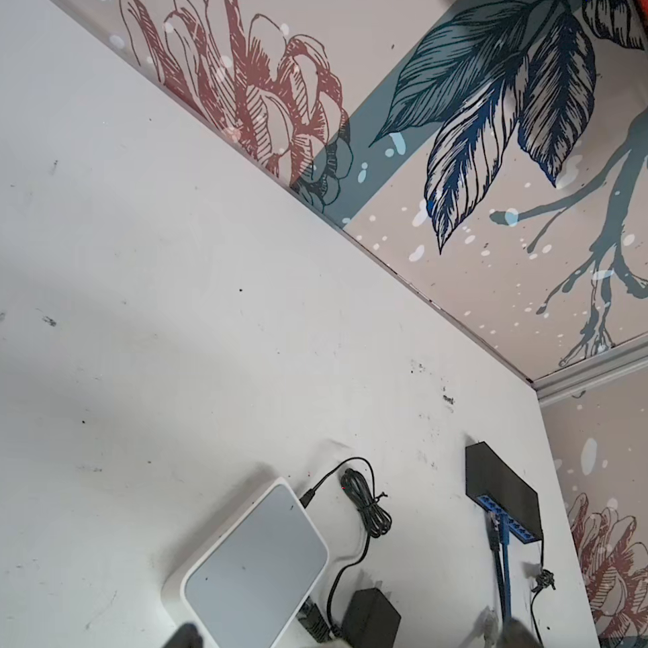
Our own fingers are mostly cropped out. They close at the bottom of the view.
Would a move to the left bring the gripper in line with the white router? (yes/no)

yes

How far does the hand need to go straight ahead to be even with the white router? Roughly is fine.

approx. 5 inches

